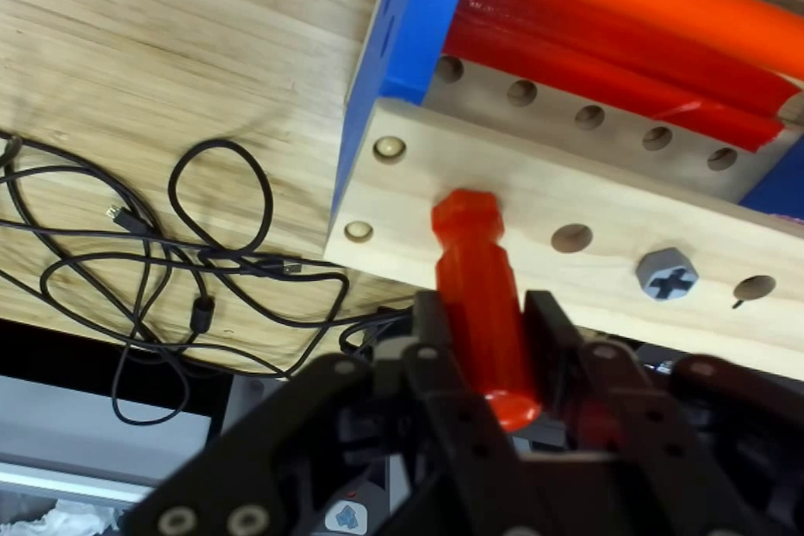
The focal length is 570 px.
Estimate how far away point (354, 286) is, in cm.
40.6
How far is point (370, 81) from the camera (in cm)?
21.7
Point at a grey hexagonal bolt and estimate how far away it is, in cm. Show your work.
Location: (665, 271)
Opposite edges: (659, 251), (675, 298)
Size in pixels = √((675 - 659)² + (298 - 251)²) = 50 px
Physical size ≈ 2.0 cm
Distance = focal length · physical size / size in pixels = 570 · 2.0 / 50 = 22.8 cm
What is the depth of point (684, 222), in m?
0.205
